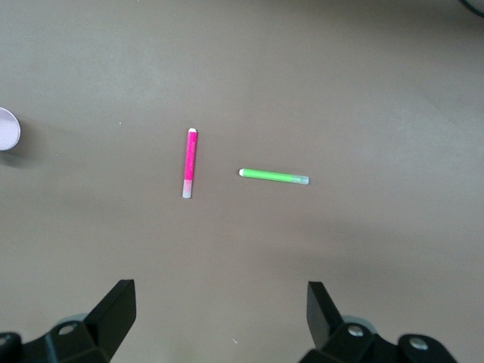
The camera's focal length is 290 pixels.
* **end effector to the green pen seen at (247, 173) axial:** 0.40 m.
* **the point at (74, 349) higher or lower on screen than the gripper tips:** Lower.
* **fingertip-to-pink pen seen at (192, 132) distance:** 0.42 m.
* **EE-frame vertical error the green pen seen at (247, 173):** Up 0.03 m.
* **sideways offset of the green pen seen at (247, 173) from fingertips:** Right 0.02 m.
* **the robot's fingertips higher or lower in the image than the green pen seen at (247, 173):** Lower.
